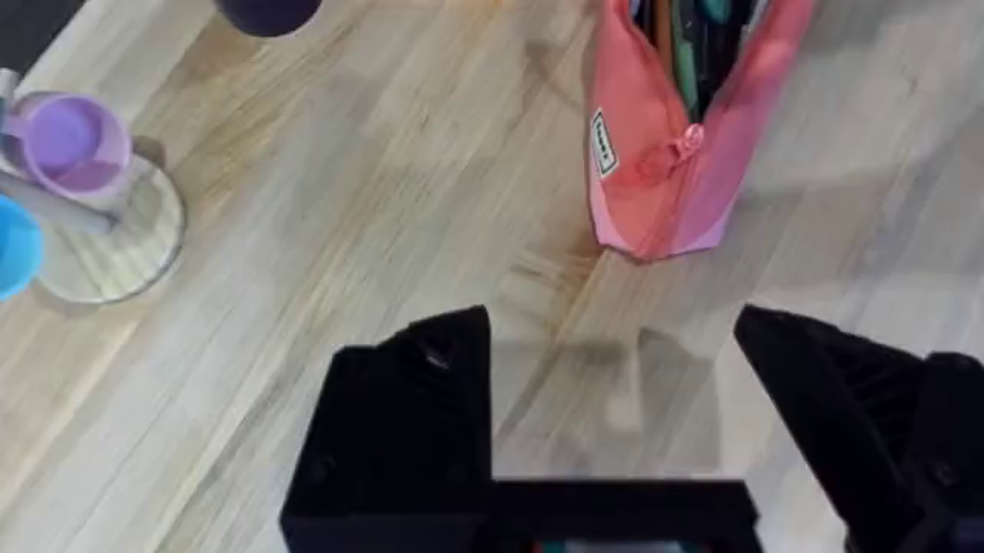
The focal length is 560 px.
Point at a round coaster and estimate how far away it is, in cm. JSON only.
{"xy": [100, 268], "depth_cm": 35.5}
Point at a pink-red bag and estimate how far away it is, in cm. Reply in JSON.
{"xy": [671, 162], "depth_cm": 27.3}
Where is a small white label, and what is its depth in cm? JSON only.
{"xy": [606, 158], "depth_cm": 32.7}
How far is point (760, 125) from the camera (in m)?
0.312
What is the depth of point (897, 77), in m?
0.373
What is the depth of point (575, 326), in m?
0.348
